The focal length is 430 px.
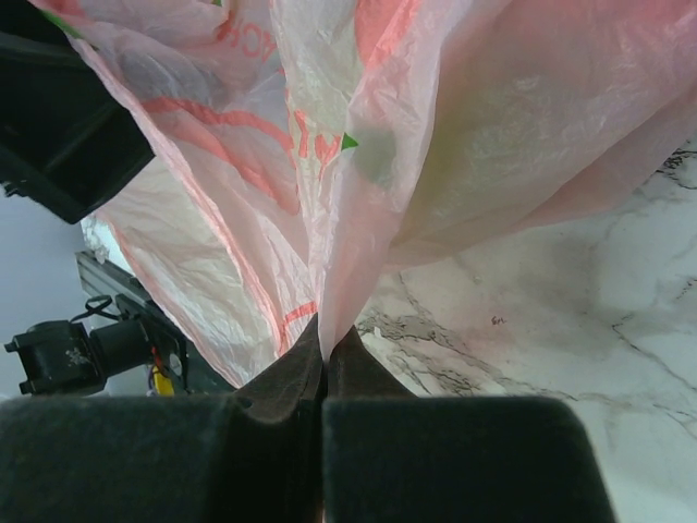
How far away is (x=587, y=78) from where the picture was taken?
145mm

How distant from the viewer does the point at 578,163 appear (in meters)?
0.156

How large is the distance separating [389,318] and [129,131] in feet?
0.548

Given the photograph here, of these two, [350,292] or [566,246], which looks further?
[566,246]

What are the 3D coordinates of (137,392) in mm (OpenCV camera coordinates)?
(-329, 198, 653)

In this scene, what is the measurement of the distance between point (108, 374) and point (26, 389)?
0.088 metres

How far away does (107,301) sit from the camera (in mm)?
627

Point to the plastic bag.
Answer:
(436, 142)

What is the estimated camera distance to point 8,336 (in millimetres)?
692

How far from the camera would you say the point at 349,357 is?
0.102 meters

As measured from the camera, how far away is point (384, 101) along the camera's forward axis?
0.396 feet

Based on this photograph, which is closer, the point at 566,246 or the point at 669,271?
the point at 669,271

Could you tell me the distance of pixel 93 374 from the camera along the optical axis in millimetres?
485

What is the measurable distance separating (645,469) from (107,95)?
26.7cm

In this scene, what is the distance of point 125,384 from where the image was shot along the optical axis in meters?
0.677

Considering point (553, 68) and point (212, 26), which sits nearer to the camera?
point (553, 68)

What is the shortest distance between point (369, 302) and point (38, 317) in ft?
2.333

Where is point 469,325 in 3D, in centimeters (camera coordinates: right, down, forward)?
(6.1, 3.2, 22.0)
